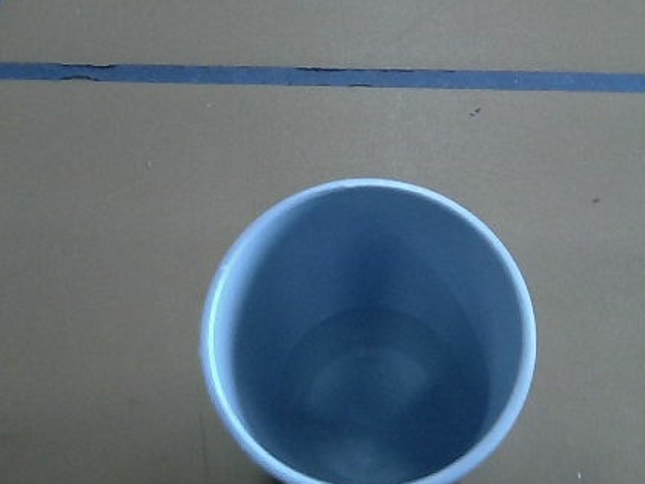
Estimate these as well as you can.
distance from pixel <143, 472> to pixel <439, 165>, in mm? Roughly 170 mm in a straight line.
dist pixel <267, 45> to pixel <132, 355>, in mm? I'd say 158 mm.
Can you tell if pixel <143, 472> is more than 100 mm away from the camera? Yes.
depth of pixel <439, 165>
Answer in mm. Maybe 304 mm.
Please compute the straight-line distance between pixel <575, 23> and pixel <36, 109>. Answer in mm. About 253 mm, straight-line.
